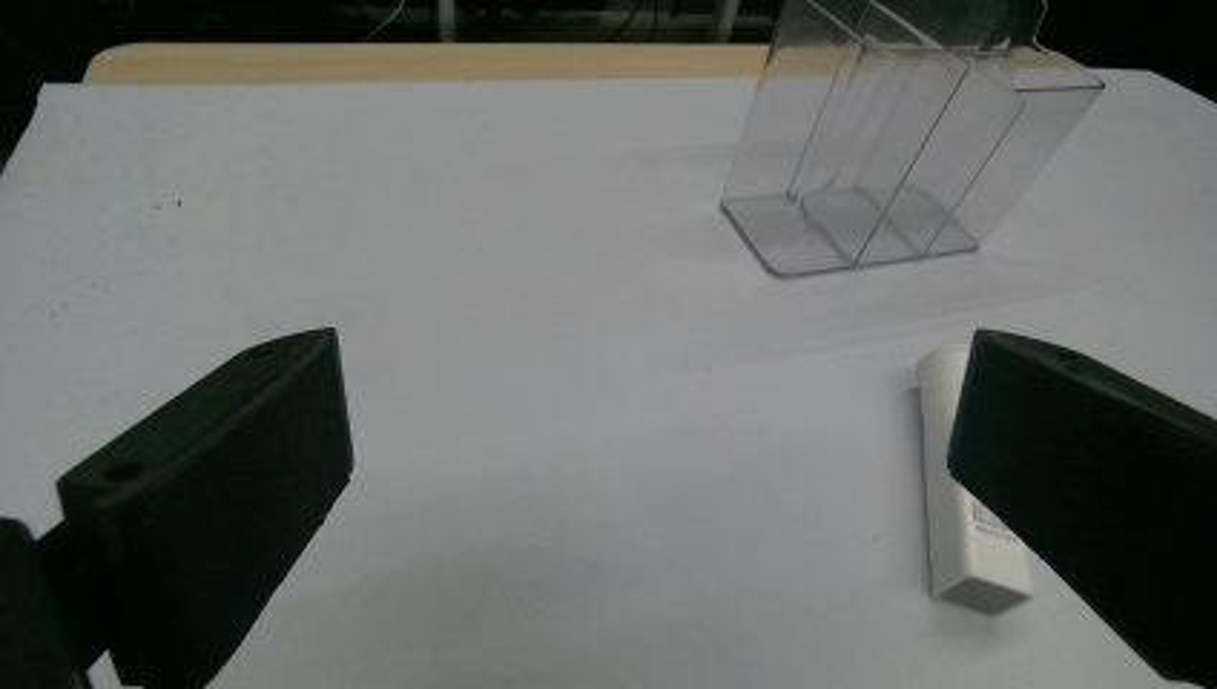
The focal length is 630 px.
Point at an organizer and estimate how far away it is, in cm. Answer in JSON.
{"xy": [914, 110], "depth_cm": 24.2}
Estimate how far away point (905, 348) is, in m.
0.26
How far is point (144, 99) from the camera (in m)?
0.30
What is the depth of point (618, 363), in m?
0.23
